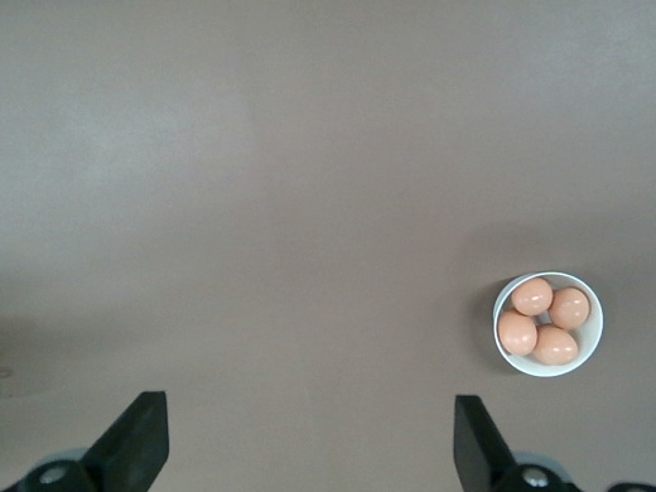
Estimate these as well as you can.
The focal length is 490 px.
<question>How far away does the bowl at (588, 348) sit from the point where this was shot (metres)? Digits only.</question>
<answer>0.523</answer>
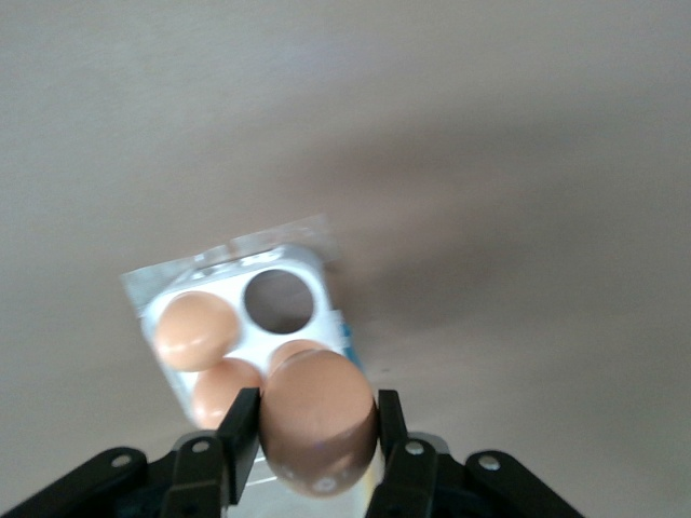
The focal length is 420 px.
<question>How far away does the spot at pixel (255, 131) sit from the point where this was shot (metres)? Digits only.</question>
<answer>0.230</answer>
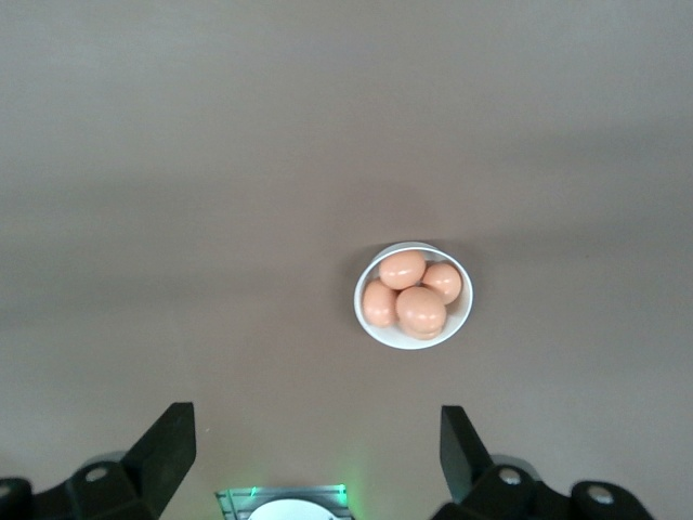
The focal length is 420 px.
<question>How far away does the egg at (421, 310) sit from the point where this was shot (metres)? Digits only.</question>
<answer>0.393</answer>
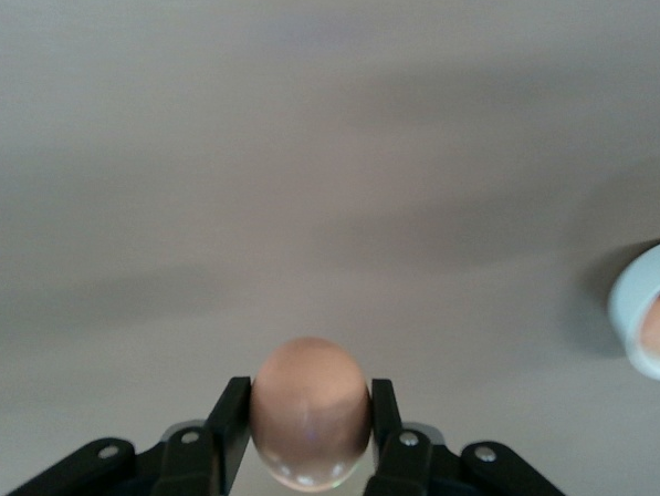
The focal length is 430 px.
<question>How far away does the egg at (310, 411) sit from the point where this was shot (metres)? Digits only.</question>
<answer>0.142</answer>
